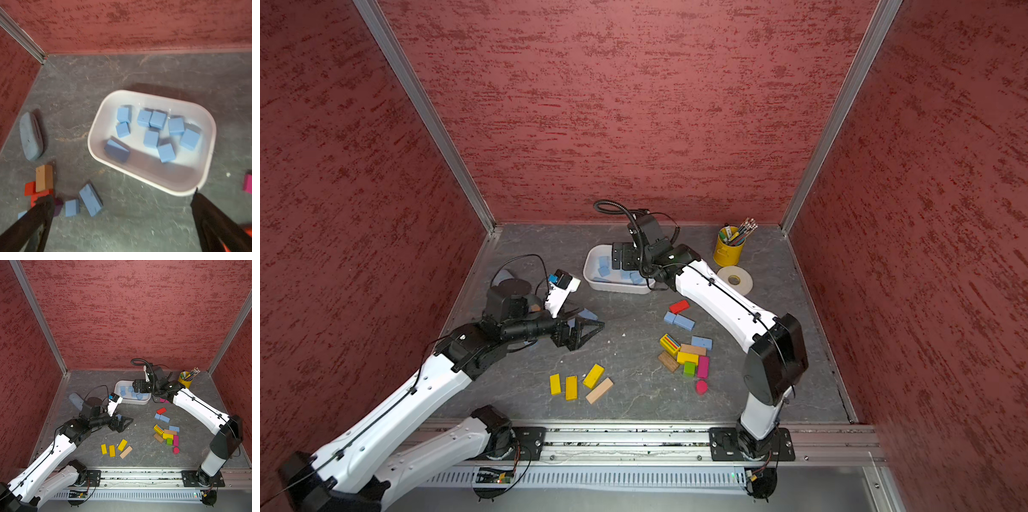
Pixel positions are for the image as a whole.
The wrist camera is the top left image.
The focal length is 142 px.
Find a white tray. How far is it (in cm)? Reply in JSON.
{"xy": [140, 177], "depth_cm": 26.2}
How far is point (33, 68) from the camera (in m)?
0.640
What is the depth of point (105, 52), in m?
0.499
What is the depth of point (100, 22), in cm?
41.1
